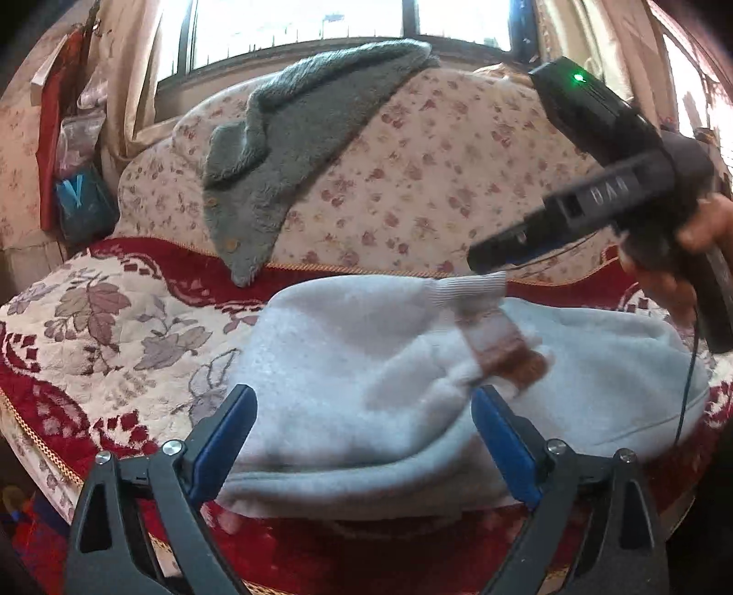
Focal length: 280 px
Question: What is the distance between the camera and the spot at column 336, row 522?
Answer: 15.3 cm

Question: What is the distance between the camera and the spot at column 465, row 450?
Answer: 13.5 cm

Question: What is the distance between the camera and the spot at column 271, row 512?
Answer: 12.4 cm

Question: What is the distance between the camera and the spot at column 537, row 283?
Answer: 51.8 cm

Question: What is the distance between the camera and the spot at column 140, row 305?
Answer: 37.7 cm

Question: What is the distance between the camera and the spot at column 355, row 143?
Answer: 52.0 cm

